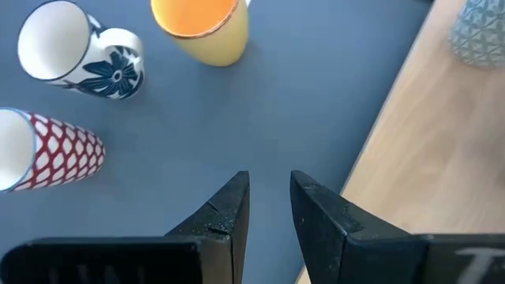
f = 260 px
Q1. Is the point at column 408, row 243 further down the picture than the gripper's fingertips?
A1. Yep.

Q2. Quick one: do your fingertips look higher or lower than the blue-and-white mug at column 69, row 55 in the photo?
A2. Lower.

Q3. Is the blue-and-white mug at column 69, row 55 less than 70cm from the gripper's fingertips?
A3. Yep.

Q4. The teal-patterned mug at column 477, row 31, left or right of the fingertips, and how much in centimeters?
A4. right 17.2

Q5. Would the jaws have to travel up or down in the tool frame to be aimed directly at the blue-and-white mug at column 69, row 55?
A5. up

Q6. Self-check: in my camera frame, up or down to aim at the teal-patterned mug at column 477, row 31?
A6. up

